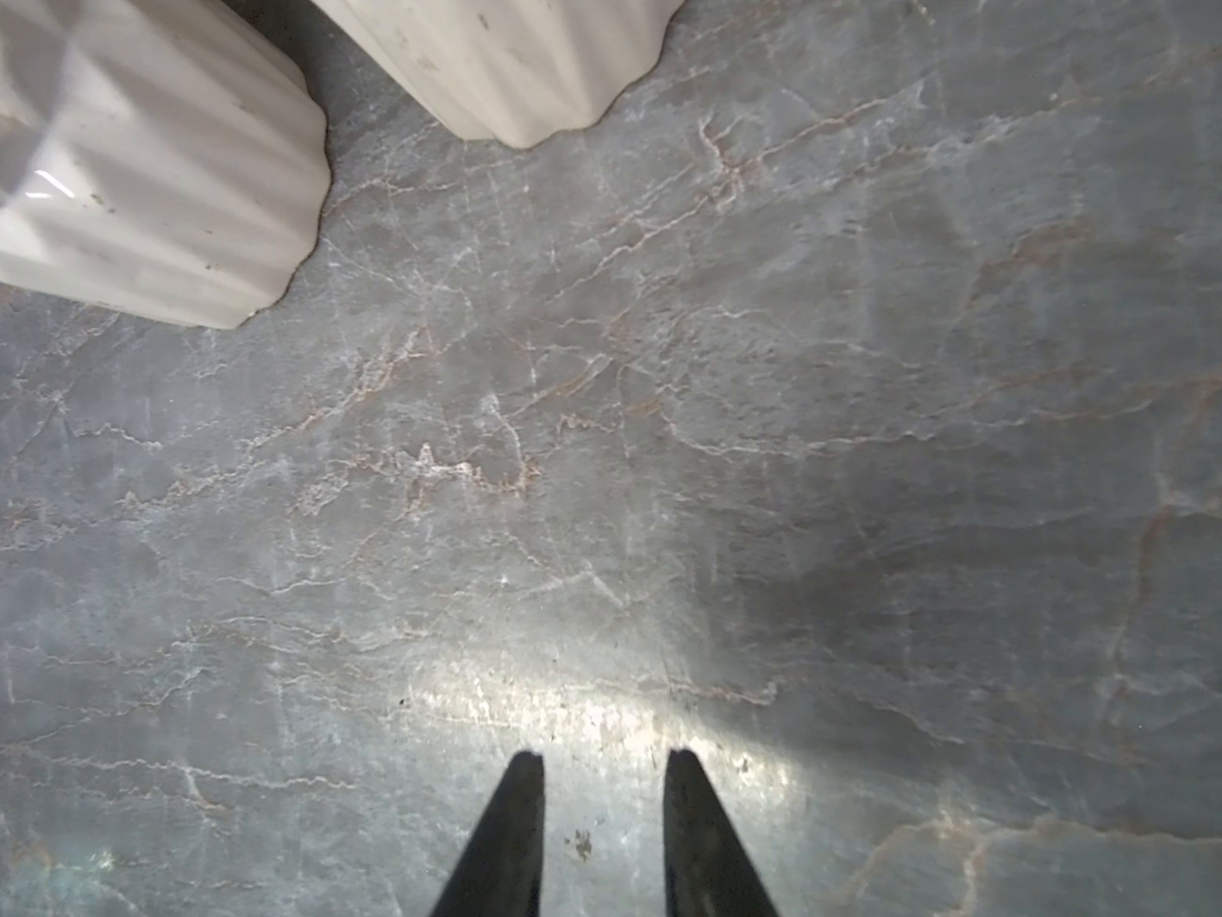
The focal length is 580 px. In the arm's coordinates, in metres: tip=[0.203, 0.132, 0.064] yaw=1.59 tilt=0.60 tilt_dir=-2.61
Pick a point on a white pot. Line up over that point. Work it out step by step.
White pot: at (516, 43)
Going straight down, the gripper lands at: (667, 685)
Error right in the picture ~ -0.026 m
Error up in the picture ~ 0.136 m
Picture right, in the arm's axes = (cos(yaw), sin(yaw)) = (cos(1.59), sin(1.59)) = (-0.019, 1.000)
Picture up, in the arm's axes = (-sin(yaw), cos(yaw)) = (-1.000, -0.019)
Move = error right * picture right + error up * picture up = -0.026 * (-0.019, 1.000) + 0.136 * (-1.000, -0.019) = (-0.136, -0.029) m
New position = tip + move = (0.203, 0.132) + (-0.136, -0.029) = (0.067, 0.103) m
Distance to move = sqrt((-0.136)**2 + (-0.029)**2) = 0.139 m
Lined up before the move (within 0.02 m)? 0.139 >= 0.02, so no
